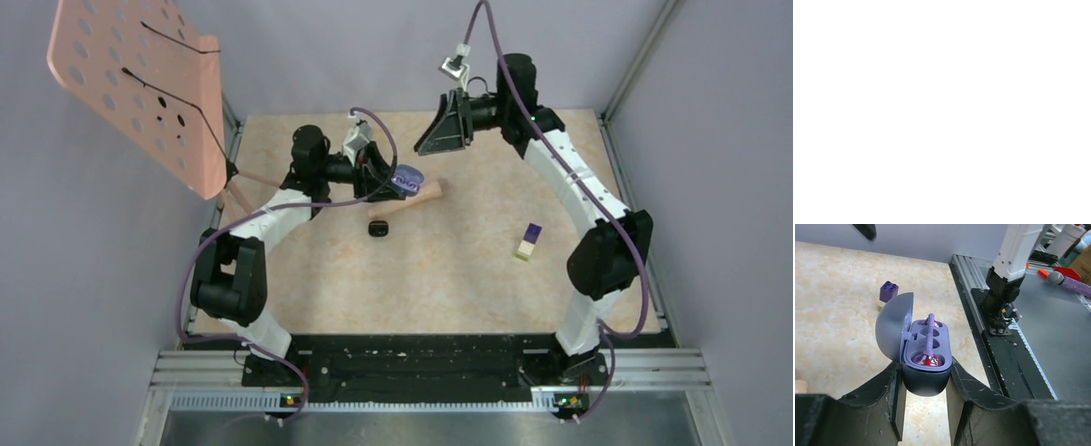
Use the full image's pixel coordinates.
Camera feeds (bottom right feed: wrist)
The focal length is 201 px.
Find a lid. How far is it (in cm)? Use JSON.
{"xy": [895, 323], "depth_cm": 12.0}
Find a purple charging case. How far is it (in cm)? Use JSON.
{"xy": [926, 377], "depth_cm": 10.3}
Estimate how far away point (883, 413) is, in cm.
7.5
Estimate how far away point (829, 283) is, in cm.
53.6
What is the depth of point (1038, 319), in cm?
65.1
